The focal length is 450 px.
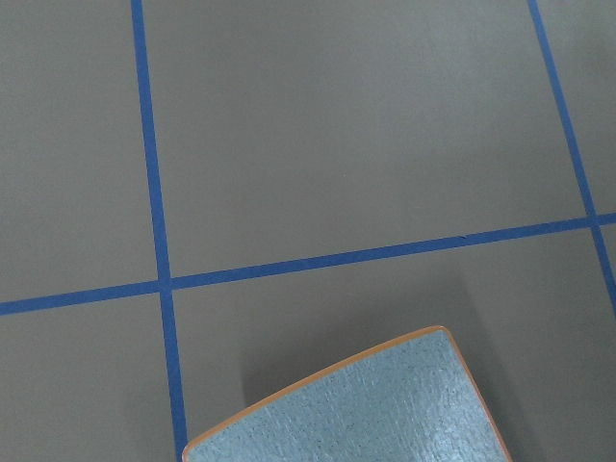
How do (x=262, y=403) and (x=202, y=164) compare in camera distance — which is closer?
(x=262, y=403)

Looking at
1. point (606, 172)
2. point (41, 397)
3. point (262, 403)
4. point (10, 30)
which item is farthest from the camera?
point (606, 172)

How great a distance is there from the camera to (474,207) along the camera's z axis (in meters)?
0.422

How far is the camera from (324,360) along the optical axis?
1.251 ft

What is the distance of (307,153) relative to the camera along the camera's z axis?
0.413 metres

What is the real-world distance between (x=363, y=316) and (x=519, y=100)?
0.270m

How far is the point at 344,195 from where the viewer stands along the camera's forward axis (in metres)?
0.410

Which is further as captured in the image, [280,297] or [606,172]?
[606,172]

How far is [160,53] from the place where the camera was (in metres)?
0.415

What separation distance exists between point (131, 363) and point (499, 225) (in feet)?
1.141

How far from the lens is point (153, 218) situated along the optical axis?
386 mm

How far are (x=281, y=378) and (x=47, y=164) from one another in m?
0.272

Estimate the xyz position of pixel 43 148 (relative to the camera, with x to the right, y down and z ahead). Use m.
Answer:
(-0.229, -0.073, 0.387)

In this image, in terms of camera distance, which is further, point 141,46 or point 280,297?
point 141,46

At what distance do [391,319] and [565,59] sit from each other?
0.330m

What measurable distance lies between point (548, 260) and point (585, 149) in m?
0.124

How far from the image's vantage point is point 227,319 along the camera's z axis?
0.378m

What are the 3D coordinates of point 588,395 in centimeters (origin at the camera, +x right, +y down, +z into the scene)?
(25.3, 14.6, 40.1)

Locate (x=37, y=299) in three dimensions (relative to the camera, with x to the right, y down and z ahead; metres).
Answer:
(-0.221, 0.055, 0.364)

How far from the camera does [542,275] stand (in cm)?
41.7

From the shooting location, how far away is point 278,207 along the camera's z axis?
401 mm

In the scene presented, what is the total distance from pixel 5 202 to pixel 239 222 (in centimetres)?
19.6

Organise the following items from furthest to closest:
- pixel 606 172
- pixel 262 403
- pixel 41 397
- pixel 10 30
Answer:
pixel 606 172 > pixel 10 30 > pixel 41 397 > pixel 262 403
